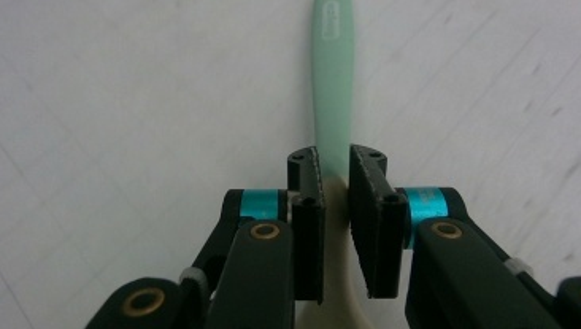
Estimate how far point x=480, y=167 lies from point x=130, y=62 in the physical scene. Answer: 15.4 cm.
Please compute the straight-line distance between the mint-green spatula seen at x=335, y=69 and point x=176, y=318. Don't guess: give unknown if it isn't shown. Answer: 11.3 cm.
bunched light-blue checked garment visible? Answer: No.
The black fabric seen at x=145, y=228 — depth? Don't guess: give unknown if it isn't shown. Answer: unknown
